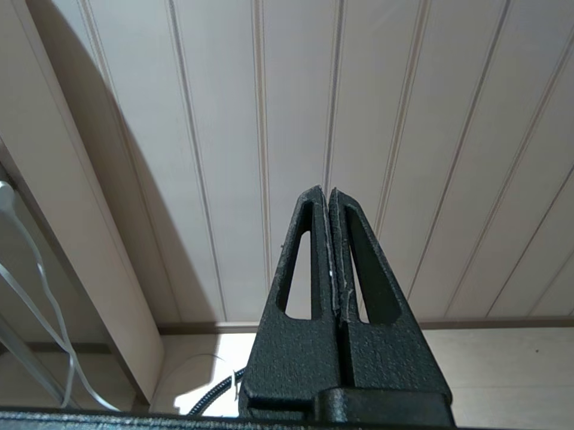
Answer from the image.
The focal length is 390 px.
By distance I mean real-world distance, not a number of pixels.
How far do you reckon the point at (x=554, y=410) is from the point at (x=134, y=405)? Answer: 100.7 centimetres
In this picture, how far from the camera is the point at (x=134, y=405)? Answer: 96.1 centimetres
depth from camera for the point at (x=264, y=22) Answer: 55.6 centimetres
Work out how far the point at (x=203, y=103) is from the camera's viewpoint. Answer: 64.5 centimetres
